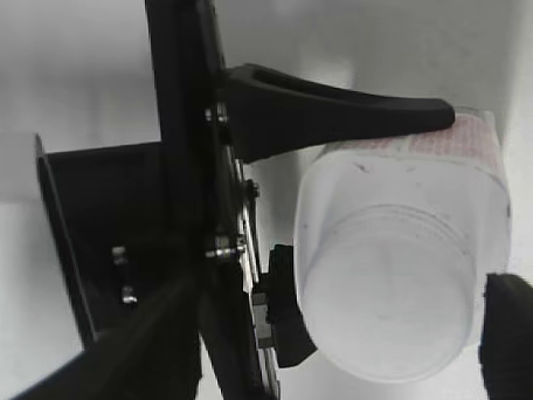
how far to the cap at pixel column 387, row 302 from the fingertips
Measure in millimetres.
10 mm.

